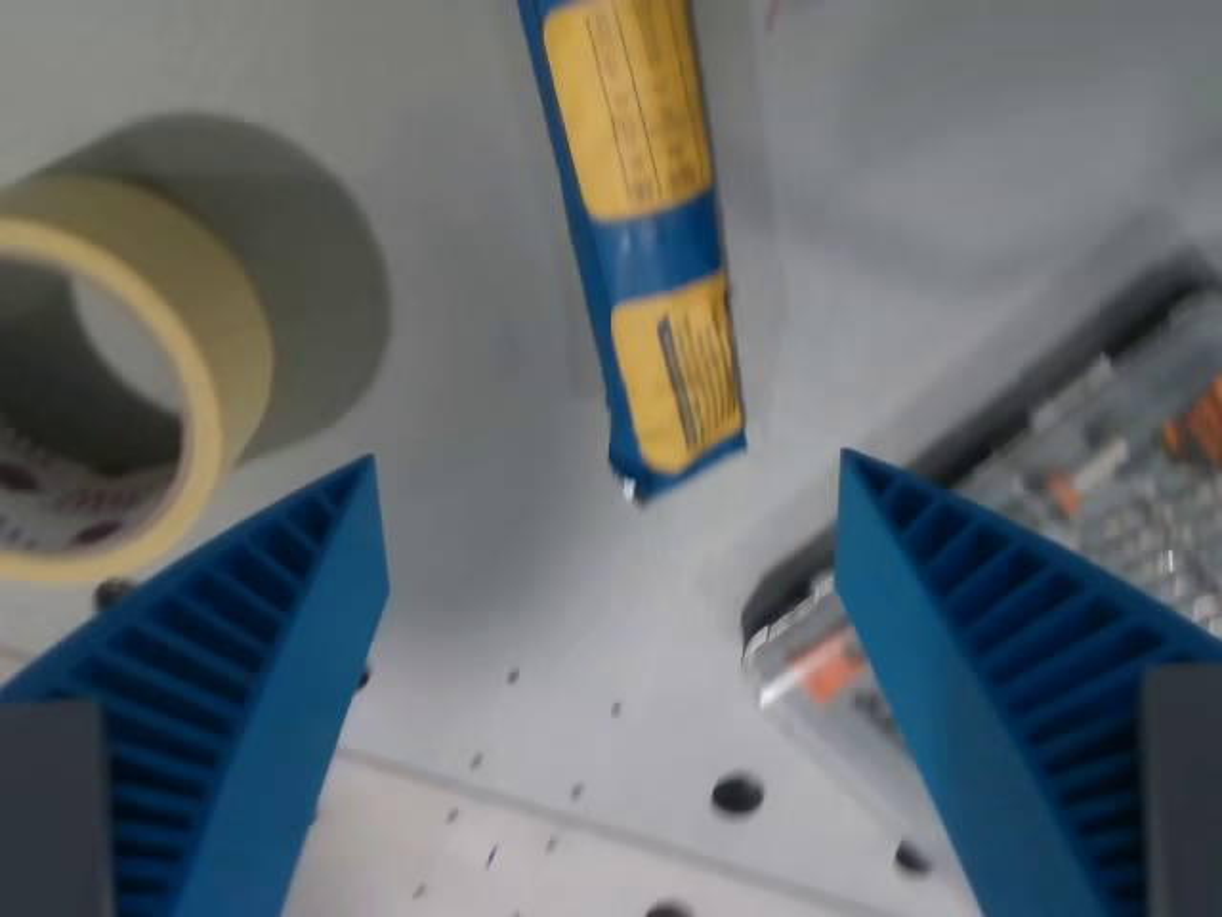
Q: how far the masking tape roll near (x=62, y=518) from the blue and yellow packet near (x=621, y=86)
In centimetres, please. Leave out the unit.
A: 18.9
